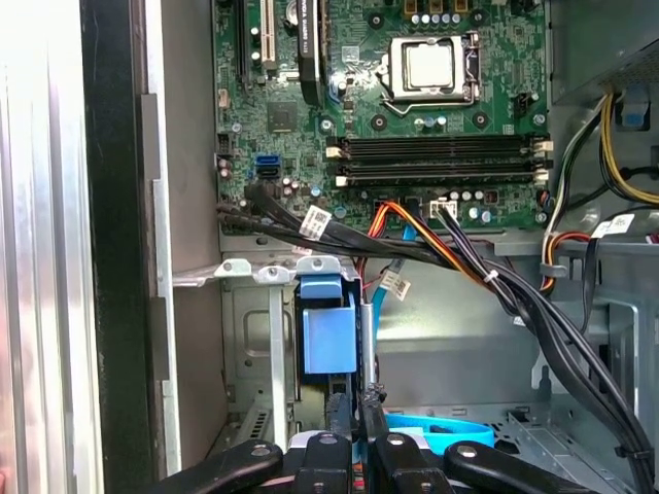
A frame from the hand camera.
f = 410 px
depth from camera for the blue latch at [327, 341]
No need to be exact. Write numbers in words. Sixteen centimetres
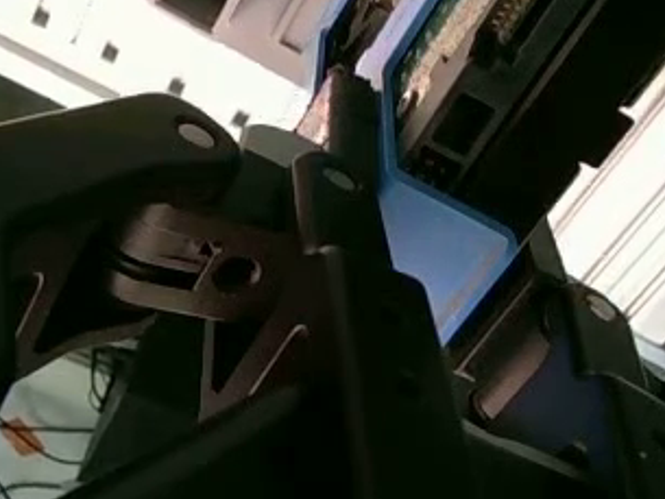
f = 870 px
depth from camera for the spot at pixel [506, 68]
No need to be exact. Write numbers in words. Twelve centimetres
